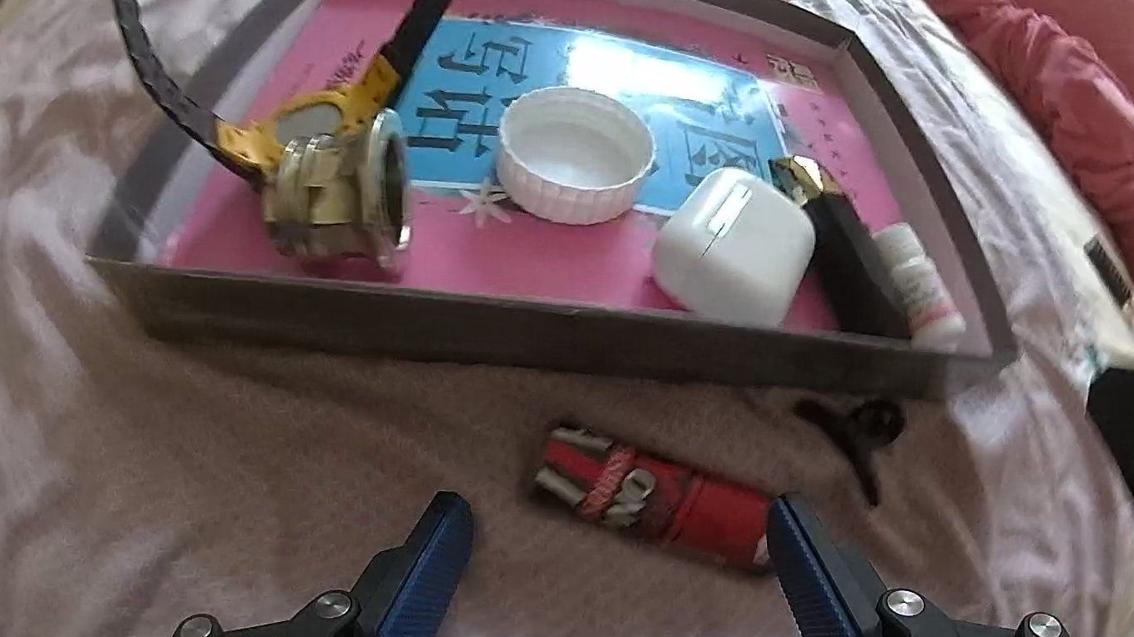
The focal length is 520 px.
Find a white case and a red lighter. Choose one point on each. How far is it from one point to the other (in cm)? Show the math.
White case: pixel (733, 257), depth ≈ 14.9 cm
Red lighter: pixel (658, 499), depth ≈ 12.9 cm
Difference across the image ≈ 7.1 cm
Depth difference = 14.9 - 12.9 = 2.0 cm
Total distance = √(difference across the image² + depth difference²) = √(7.1² + 2.0²) = 7.4 cm
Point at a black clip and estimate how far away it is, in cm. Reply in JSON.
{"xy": [859, 432], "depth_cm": 16.1}
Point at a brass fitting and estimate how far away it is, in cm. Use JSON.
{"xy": [341, 203], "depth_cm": 11.1}
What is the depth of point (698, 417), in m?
0.152
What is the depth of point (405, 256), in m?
0.139
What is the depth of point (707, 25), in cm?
25.0
